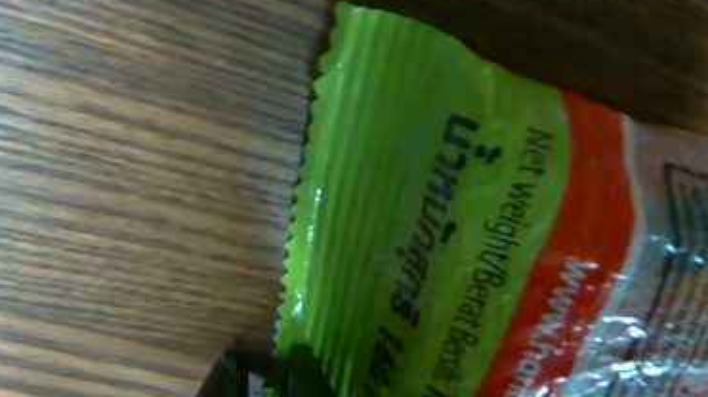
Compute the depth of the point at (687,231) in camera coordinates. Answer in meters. ~0.077 meters
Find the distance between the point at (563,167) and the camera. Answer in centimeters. ~7.1 centimeters
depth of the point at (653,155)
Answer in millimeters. ~77 millimeters
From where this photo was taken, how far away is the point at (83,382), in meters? ~0.091 meters
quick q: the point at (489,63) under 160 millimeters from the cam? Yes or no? Yes
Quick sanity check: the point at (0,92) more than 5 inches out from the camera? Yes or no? No
